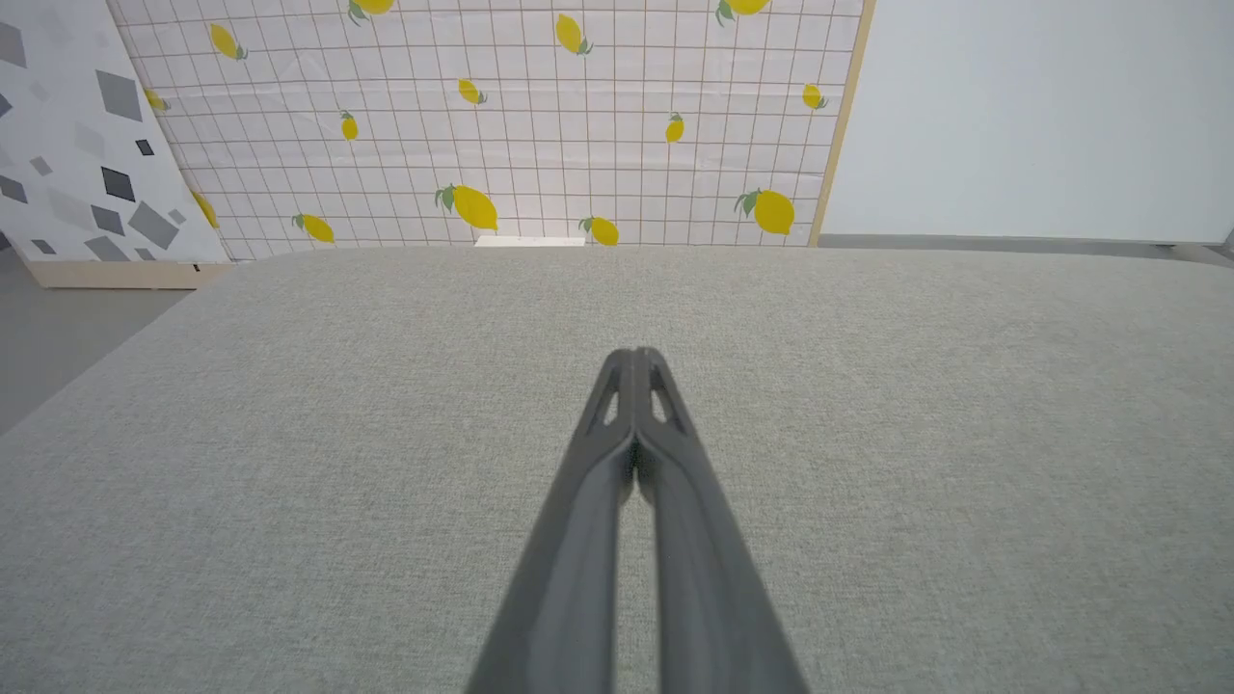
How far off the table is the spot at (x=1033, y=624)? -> 0.0 centimetres
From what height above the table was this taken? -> 19.4 centimetres
